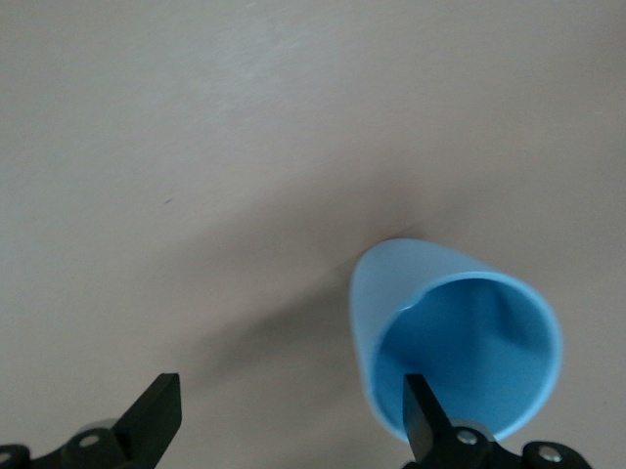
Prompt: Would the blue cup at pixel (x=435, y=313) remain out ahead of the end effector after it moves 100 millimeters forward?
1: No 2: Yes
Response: 1: No

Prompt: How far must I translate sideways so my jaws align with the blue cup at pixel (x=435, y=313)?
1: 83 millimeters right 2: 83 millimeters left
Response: 1: 83 millimeters right

